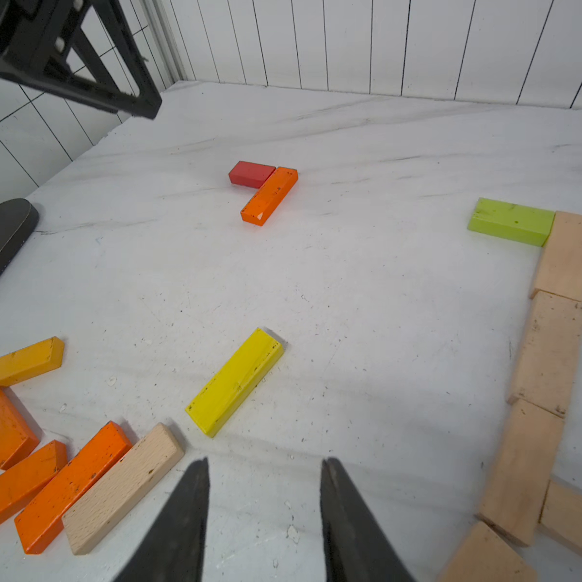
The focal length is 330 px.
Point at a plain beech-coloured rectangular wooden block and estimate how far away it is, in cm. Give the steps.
Position in the image: (155, 453)
Edges: (104, 474), (135, 505)
Span in pixels = sqrt((135 - 104)^2 + (505 - 474)^2) = 44 px
Physical span ≈ 3.2 cm
Depth = focal length * physical span / span in pixels = 330 * 3.2 / 44 = 24.0 cm
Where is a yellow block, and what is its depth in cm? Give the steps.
Position in the image: (230, 386)
Edges: (220, 369), (249, 393)
Span in pixels = sqrt((249 - 220)^2 + (393 - 369)^2) = 38 px
Physical span ≈ 3.1 cm
Depth = focal length * physical span / span in pixels = 330 * 3.1 / 38 = 26.9 cm
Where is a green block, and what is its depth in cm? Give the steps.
Position in the image: (521, 223)
Edges: (507, 239), (515, 204)
Span in pixels = sqrt((515 - 507)^2 + (239 - 204)^2) = 36 px
Physical span ≈ 3.2 cm
Depth = focal length * physical span / span in pixels = 330 * 3.2 / 36 = 29.3 cm
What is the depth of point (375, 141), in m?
0.432
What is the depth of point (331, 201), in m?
0.385
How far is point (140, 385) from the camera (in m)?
0.301
